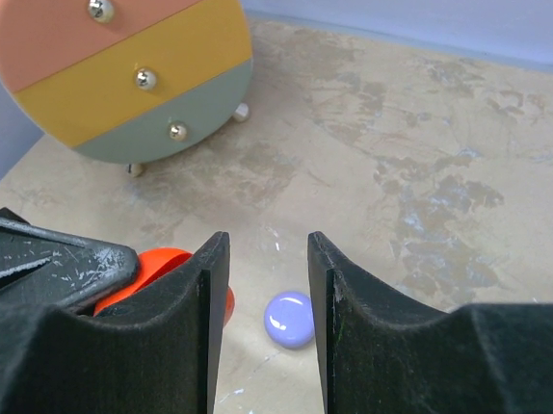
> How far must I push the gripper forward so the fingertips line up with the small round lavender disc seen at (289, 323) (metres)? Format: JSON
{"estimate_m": 0.04}
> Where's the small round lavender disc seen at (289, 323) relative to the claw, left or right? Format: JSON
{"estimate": "right"}
